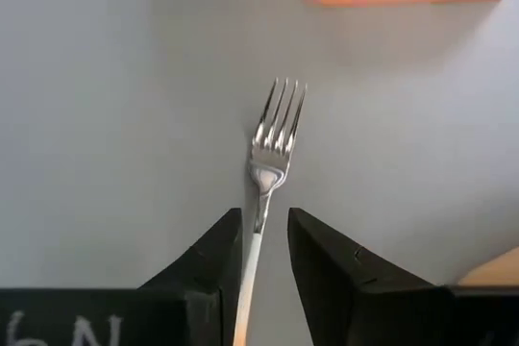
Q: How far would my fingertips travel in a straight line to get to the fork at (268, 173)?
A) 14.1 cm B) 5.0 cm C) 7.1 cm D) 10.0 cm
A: B)
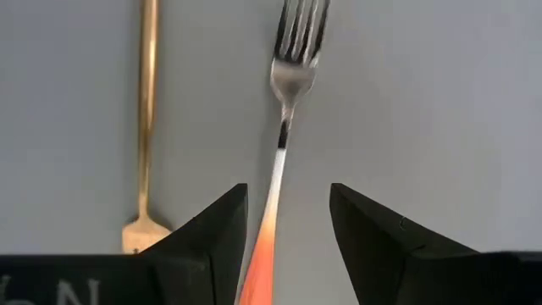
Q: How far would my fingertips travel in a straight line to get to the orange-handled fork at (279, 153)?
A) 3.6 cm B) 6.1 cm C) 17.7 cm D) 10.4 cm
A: A)
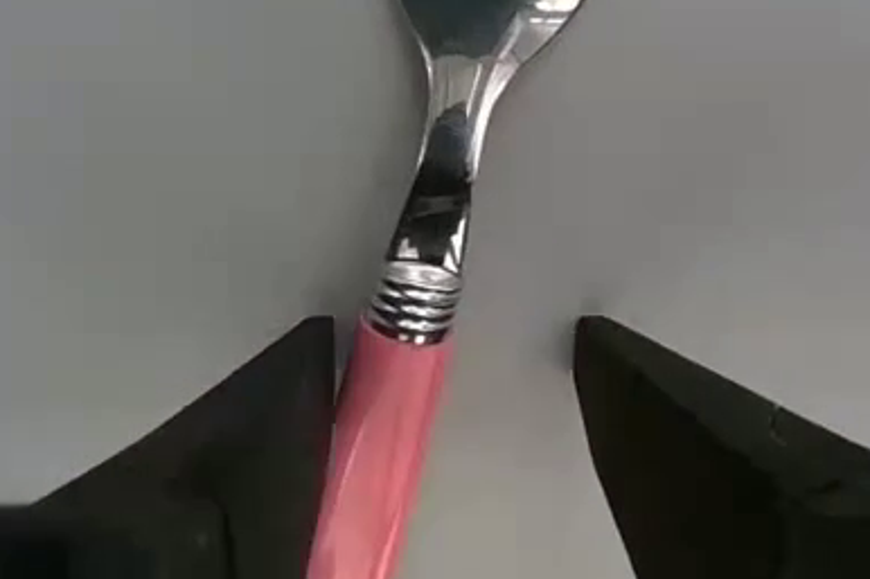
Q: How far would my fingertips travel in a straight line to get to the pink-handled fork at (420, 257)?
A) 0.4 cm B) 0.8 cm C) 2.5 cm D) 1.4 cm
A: C)
